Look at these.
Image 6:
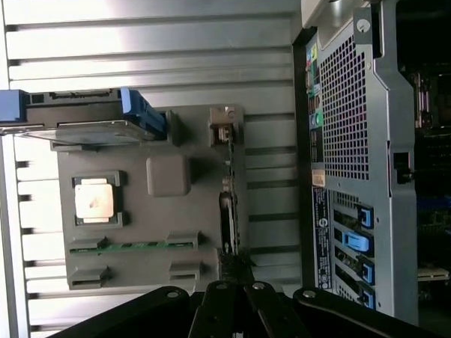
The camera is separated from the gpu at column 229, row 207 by 0.272 m.
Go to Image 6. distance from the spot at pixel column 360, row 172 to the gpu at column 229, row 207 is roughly 0.115 m
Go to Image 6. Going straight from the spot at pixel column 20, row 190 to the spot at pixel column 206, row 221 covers 0.225 m.
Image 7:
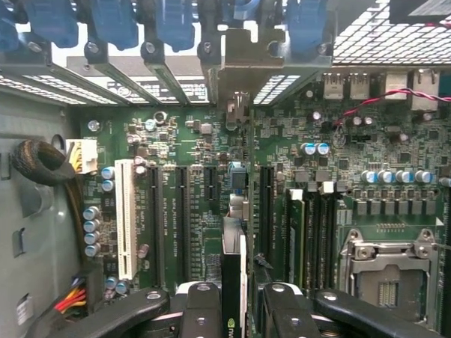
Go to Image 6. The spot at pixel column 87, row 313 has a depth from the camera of 0.350 m.
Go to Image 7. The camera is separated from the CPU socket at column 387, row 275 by 0.223 m.
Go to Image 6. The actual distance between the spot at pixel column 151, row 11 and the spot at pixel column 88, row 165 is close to 0.196 m.
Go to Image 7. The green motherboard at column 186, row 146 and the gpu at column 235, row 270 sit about 0.120 m from each other.
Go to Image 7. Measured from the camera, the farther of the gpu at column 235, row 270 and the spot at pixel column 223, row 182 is the spot at pixel column 223, row 182.
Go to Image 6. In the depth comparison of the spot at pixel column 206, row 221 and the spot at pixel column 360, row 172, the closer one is the spot at pixel column 360, row 172.
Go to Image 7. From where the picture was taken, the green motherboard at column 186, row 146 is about 0.216 m away.
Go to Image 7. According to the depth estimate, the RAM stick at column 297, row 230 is 0.203 m from the camera.
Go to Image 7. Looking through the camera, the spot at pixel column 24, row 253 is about 0.162 m away.
